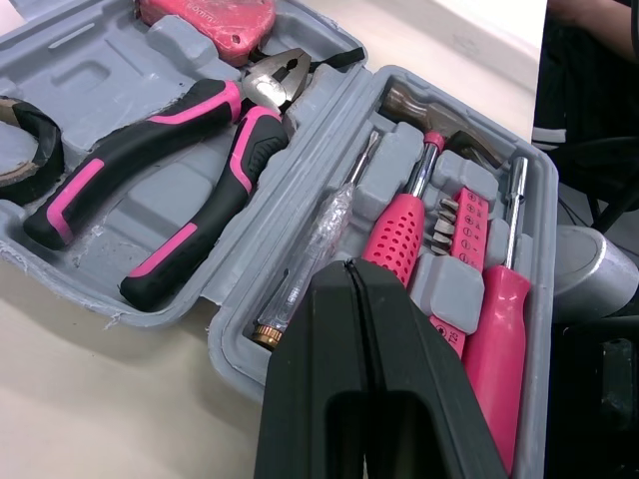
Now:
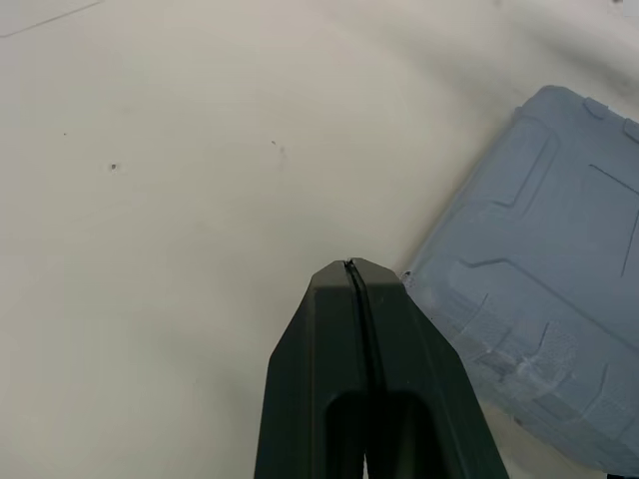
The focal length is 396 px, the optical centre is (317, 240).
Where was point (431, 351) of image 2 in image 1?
on the gripper
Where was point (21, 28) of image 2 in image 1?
out of view
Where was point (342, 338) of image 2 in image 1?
on the gripper
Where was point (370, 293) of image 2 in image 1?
on the gripper
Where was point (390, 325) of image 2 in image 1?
on the gripper
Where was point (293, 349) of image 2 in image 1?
on the gripper
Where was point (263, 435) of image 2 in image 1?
on the gripper
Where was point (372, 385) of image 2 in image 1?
on the gripper
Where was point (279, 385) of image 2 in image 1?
on the gripper
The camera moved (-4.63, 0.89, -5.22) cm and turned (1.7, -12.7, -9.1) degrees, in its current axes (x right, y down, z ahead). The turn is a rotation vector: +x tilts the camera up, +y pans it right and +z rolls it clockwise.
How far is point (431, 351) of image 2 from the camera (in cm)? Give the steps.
In image 1: it moves with the camera, so can't triangulate
Depth ≈ 6.3 cm
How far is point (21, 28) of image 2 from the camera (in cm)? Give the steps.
In image 1: out of view, so can't triangulate
Depth ≈ 23.9 cm
